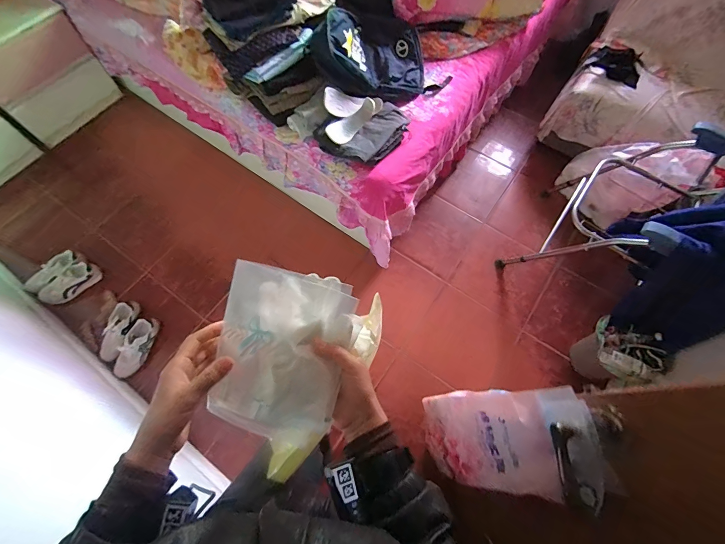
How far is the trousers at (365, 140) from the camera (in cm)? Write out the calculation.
Opposite edges: (317, 142), (409, 120)
Real span ≈ 34.7 cm
Span in the image = √((409 − 317)² + (142 − 120)²) = 95 px
Focal length ≈ 340 px
Distance = focal length × real span / span in the image = 340 × 34.7 / 95 = 124.2 cm
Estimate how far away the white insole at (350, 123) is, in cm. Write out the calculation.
Opposite edges: (329, 139), (381, 102)
Real span ≈ 22.9 cm
Span in the image = √((381 − 329)² + (139 − 102)²) = 64 px
Distance = focal length × real span / span in the image = 340 × 22.9 / 64 = 121.7 cm
